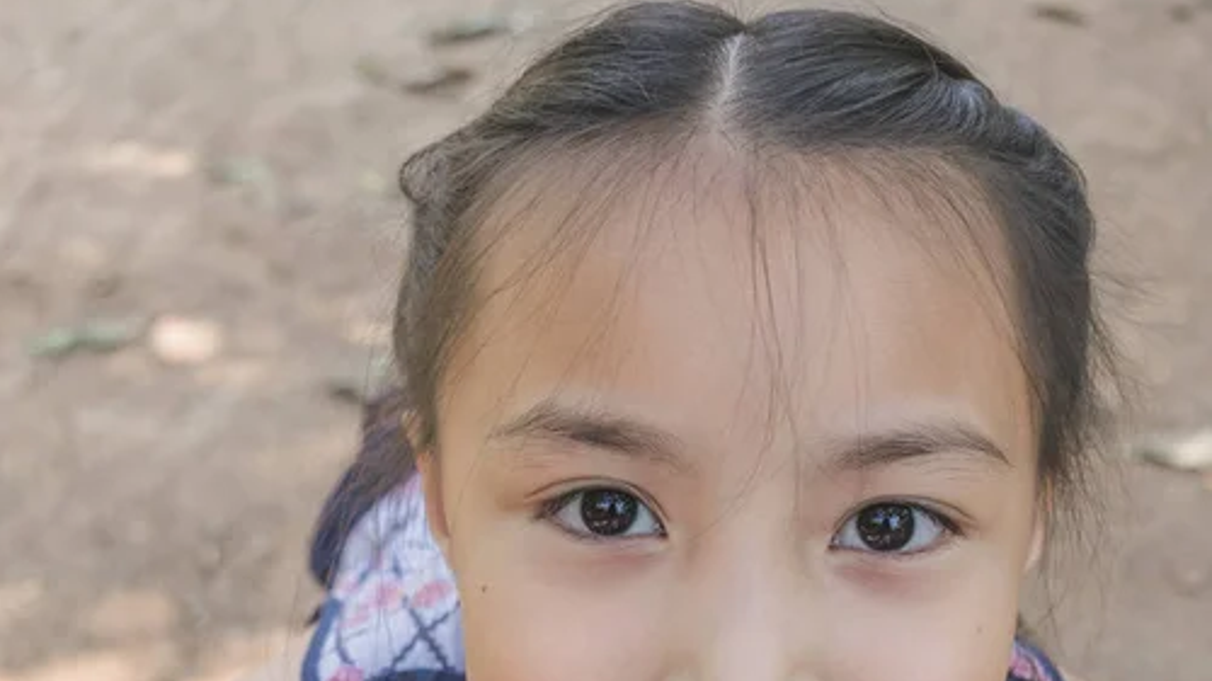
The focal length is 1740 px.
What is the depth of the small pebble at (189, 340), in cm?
88.2
